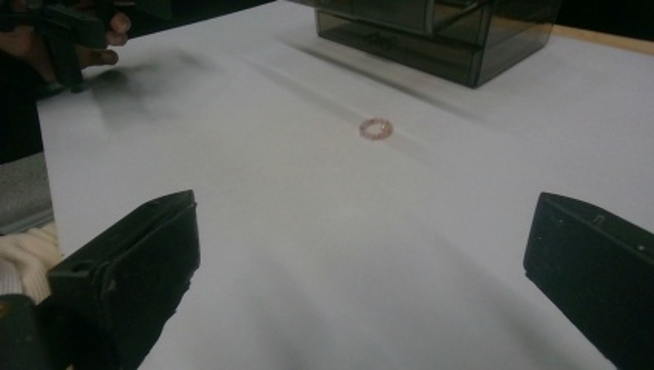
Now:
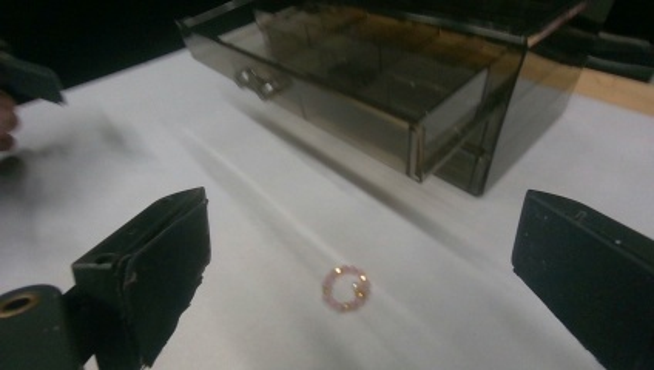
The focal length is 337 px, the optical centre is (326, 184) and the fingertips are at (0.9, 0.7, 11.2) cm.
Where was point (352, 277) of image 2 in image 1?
[380, 124]
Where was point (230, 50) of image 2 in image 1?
out of view
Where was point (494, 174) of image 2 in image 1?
[486, 71]
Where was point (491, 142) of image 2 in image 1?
[483, 39]
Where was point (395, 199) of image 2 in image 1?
[412, 90]
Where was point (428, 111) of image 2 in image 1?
out of view
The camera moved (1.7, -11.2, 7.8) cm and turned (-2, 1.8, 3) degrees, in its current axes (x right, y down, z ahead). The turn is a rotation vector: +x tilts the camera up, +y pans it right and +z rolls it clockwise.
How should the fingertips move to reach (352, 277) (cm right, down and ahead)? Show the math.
Same point in image 1: (380, 124)
Lens distortion: small
Corrected for the turn = (380, 124) rotated by (2, -1.8, -3) degrees = (366, 110)
Shift in y = 110 − 277 = -167 px
Pixels from centre = 110 − 184 = -74 px
Depth = (focal length × move down − pixels from centre × move ahead) / shift = (337 × (-11.2) − (-74) × 7.8) / (-167) = (-3774.4 − (-577.2)) / (-167) = -3197.2 / (-167) = 19.1 cm
Right of the camera = (x − centre x) × depth / focal length = (352 − 326) × 19.1 / 337 = 1.5 cm
Down from the camera = (y − centre y) × depth / focal length = (277 − 184) × 19.1 / 337 = 5.3 cm
Offset = (right, down, depth) − fingertips = (1.5, 5.3, 19.1) − (0.9, 0.7, 11.2) = (0.6, 4.6, 7.9) cm
Between the fingers? no
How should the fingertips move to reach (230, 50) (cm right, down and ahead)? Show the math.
Same point in image 1: out of view, so can't triangulate
Depth by eye ≈ 21.0 cm
Right of the camera ≈ -6.0 cm
Down from the camera ≈ -8.5 cm
Offset = (right, down, depth) − fingertips = (-6.0, -8.5, 21.0) − (0.9, 0.7, 11.2) = (-6.9, -9.2, 9.8) cm
Between the fingers? no
